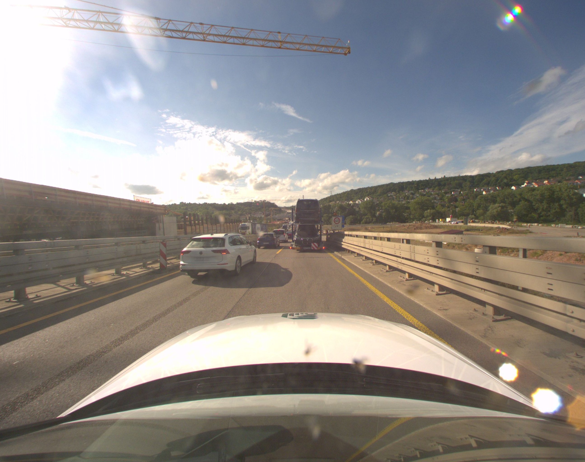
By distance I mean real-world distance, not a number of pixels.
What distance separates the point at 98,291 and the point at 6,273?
1.68 meters

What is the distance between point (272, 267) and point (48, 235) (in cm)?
3147

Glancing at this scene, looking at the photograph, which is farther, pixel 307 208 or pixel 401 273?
pixel 307 208

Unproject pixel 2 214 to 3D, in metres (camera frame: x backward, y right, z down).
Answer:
(-18.38, -24.71, -1.26)

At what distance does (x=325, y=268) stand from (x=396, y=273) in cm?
262

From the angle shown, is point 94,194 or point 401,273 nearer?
point 401,273

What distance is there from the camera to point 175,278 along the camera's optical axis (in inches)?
263

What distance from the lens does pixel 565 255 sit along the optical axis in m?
31.9

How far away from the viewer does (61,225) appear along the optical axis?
22.8 m

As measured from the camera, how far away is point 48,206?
826 inches

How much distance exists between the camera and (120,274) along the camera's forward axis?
758cm

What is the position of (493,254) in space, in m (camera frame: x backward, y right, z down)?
(-3.55, 3.19, 0.39)

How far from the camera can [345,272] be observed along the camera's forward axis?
25.3 ft

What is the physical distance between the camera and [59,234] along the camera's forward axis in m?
24.8

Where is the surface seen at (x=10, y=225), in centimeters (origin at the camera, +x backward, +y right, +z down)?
(-1924, -2513, -41)

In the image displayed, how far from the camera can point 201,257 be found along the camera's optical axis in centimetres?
658

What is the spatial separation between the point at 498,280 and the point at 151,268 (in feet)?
33.5

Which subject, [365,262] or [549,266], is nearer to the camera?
[549,266]

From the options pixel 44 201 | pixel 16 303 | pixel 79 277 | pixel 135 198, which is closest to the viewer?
pixel 16 303

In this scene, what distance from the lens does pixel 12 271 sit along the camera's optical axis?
470 cm

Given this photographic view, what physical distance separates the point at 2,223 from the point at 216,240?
25257mm

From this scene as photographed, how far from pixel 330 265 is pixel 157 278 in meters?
6.42

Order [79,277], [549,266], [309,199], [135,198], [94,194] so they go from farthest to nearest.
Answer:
[135,198], [94,194], [309,199], [79,277], [549,266]
